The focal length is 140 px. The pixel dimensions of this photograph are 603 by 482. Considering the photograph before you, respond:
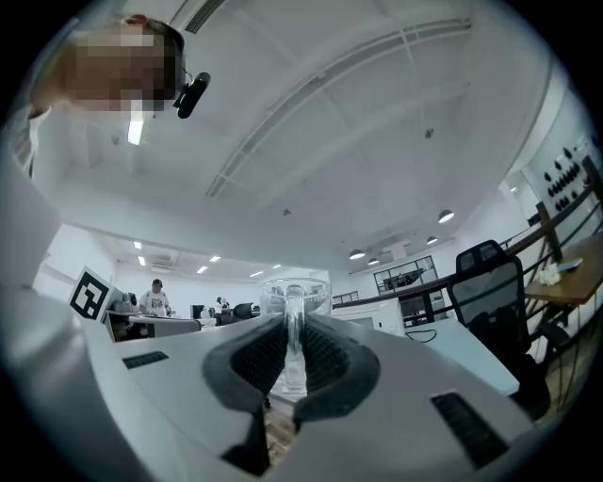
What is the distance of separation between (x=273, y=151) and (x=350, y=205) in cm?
272.5

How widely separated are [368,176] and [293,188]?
187.4 cm

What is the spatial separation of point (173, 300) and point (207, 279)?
6.262 ft

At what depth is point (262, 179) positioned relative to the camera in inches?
110.89

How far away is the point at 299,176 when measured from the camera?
2814 mm

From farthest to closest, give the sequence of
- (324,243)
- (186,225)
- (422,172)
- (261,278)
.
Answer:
(261,278)
(324,243)
(422,172)
(186,225)

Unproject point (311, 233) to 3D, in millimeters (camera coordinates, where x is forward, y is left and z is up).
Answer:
(5117, -397, 252)

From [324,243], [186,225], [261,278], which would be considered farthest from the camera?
[261,278]

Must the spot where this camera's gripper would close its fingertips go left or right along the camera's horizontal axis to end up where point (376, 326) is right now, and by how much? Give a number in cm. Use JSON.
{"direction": "right", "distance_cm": 34.7}

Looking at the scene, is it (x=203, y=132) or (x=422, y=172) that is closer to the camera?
(x=203, y=132)

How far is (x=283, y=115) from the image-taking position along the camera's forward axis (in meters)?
1.619

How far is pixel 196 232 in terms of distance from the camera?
2392 millimetres

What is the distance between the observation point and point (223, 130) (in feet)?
5.379

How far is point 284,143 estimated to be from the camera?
7.154 feet

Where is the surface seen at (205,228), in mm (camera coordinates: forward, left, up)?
(2556, 1904, 255)

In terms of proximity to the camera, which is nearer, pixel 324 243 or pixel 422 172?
pixel 422 172

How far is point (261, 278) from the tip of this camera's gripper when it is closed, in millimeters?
7846

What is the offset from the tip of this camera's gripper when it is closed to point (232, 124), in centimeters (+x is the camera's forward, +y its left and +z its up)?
(149.3, 97.7, 173.4)

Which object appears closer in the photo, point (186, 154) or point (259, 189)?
point (186, 154)

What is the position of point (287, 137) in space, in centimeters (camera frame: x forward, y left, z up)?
(209.8, 21.3, 174.8)

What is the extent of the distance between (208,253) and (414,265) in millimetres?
8776

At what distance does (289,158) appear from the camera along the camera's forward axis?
8.155ft

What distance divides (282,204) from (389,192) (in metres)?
3.125

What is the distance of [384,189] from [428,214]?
9.851 ft

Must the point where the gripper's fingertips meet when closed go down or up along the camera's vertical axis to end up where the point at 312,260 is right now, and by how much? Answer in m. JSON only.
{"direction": "down", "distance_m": 0.624}

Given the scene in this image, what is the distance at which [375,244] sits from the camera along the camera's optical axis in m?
6.542

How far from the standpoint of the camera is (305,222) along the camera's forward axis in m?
4.566
